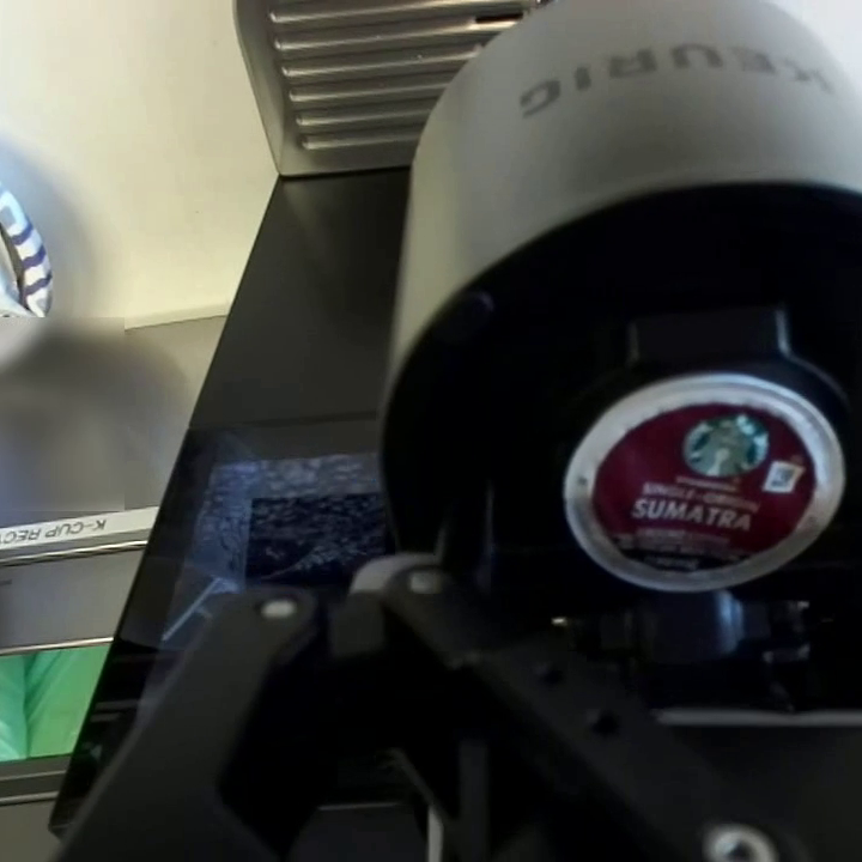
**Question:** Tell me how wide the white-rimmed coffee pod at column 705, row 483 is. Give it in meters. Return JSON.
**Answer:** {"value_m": 0.051}

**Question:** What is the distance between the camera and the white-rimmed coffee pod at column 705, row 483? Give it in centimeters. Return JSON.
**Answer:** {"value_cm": 15.8}

